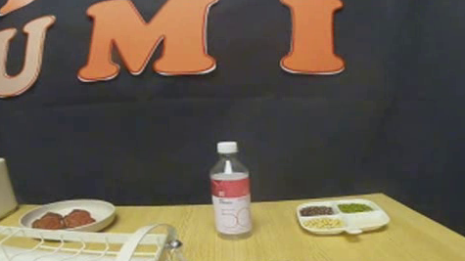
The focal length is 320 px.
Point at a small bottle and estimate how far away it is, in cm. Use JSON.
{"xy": [228, 173], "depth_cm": 48.8}
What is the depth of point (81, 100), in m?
0.683
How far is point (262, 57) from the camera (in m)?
0.713
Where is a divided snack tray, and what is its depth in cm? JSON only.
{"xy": [342, 222], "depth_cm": 54.0}
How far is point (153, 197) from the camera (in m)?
0.729
